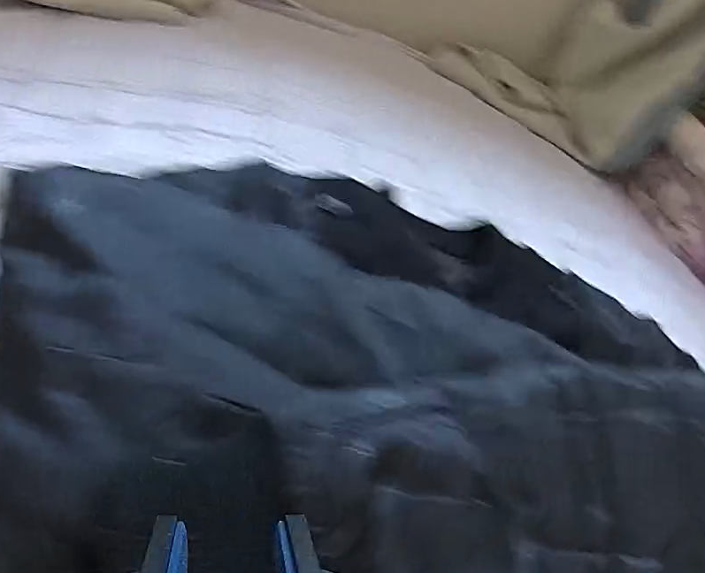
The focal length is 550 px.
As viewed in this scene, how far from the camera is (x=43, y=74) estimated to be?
0.388 m

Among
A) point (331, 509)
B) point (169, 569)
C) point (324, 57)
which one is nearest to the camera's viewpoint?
point (169, 569)

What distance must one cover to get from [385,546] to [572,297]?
0.282 metres

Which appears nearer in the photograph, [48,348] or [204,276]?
[48,348]

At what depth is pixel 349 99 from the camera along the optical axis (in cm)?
55.7

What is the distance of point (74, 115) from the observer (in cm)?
35.7

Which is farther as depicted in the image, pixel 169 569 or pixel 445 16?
pixel 445 16

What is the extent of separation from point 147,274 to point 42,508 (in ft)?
0.307

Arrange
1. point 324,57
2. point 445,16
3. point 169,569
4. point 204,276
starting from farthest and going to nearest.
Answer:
point 445,16 > point 324,57 > point 204,276 > point 169,569

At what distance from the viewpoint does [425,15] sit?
2.691ft

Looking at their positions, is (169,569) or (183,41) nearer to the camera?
(169,569)

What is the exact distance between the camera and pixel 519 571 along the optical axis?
6.90 inches

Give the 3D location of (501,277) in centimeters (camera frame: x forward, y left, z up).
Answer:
(37.9, -10.6, 0.9)

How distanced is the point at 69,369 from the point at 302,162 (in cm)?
29.4

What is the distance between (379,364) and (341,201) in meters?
0.125

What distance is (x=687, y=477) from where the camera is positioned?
24.2cm

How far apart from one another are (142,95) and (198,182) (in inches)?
7.24

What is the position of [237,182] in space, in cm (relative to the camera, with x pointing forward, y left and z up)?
(29.7, 6.2, 5.9)

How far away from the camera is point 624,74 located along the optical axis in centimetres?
78.5

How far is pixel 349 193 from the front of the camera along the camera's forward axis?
1.109ft

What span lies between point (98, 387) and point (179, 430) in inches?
1.16

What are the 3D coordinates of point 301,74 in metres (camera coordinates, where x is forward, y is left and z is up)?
(0.561, 0.045, 0.231)

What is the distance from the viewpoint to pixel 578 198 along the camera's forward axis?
65.7 cm
